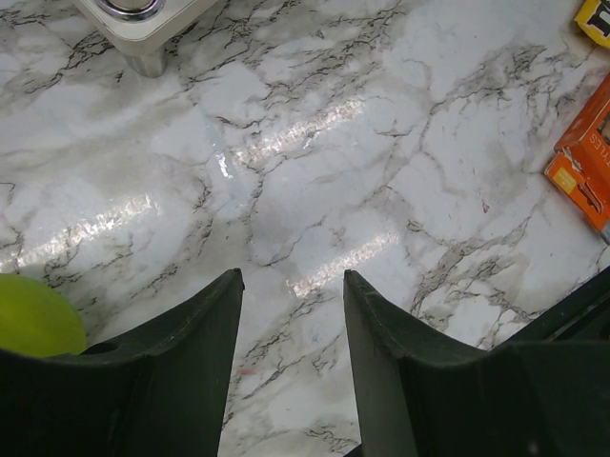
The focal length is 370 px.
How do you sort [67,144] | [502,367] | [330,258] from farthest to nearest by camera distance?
[330,258]
[67,144]
[502,367]

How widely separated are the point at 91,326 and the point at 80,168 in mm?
91

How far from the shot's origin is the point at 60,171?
20.7 cm

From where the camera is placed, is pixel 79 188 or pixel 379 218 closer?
pixel 79 188

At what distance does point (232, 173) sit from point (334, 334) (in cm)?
12.9

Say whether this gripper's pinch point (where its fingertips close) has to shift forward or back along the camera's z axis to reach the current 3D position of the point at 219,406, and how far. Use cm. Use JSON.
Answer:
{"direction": "back", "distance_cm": 3.6}

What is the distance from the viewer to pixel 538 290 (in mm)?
317

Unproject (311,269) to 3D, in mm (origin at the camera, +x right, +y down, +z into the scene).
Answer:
(2, 25, 254)

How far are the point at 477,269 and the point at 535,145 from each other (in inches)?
4.78

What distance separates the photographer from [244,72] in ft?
0.783

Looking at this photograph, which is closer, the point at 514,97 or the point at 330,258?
the point at 330,258

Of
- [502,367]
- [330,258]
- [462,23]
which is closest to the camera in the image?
[502,367]

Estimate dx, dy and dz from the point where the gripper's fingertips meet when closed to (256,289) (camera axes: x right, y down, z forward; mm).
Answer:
(-26, 18, 93)

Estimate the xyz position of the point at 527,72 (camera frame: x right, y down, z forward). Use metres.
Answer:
(0.186, -0.136, 0.312)

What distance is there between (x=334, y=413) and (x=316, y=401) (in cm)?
1.7

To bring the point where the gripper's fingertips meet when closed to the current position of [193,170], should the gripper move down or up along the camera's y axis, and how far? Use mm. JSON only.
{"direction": "up", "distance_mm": 57}

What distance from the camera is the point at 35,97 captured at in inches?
8.00

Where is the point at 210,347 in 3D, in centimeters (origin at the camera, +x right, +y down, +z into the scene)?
(-2.6, 3.1, 10.1)

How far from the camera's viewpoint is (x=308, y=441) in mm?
254

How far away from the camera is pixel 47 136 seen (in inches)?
8.07

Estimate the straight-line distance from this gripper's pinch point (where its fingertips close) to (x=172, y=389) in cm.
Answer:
7.9

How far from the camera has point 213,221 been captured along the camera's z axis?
0.233 meters

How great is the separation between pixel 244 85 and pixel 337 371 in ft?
0.666

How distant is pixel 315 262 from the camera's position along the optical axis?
255 mm

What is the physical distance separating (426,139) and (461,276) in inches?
4.34

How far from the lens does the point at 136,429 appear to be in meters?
0.062

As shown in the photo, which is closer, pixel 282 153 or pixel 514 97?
pixel 282 153
